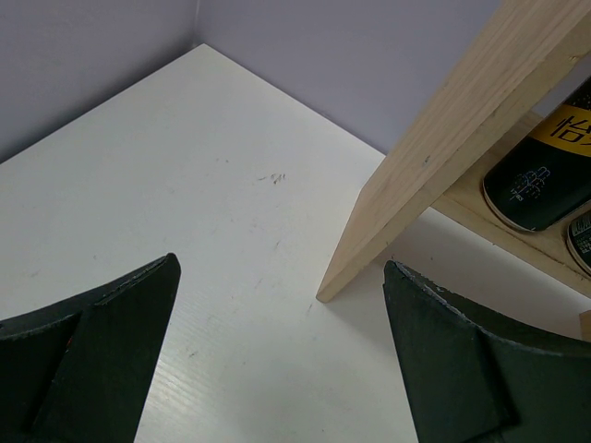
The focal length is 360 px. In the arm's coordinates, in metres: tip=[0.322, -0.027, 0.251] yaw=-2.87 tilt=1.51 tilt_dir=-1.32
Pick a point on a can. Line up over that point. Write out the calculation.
Can: at (540, 182)
Spot straight below the gripper: (202, 383)
Error right in the picture ≈ 0.160 m
Error up in the picture ≈ 0.079 m
Picture right, in the arm's axes = (cos(yaw), sin(yaw)) = (cos(-2.87), sin(-2.87)) = (-0.963, -0.268)
Picture up, in the arm's axes = (-sin(yaw), cos(yaw)) = (0.268, -0.963)
Move = error right × picture right + error up × picture up = 0.160 × (-0.963, -0.268) + 0.079 × (0.268, -0.963) = (-0.133, -0.119) m
Target = tip + move = (0.322, -0.027) + (-0.133, -0.119) = (0.189, -0.146) m
Distance to move = √((-0.133)² + (-0.119)²) = 0.178 m
Lined up before moving (within 0.02 m)? 0.178 ≥ 0.02, so no
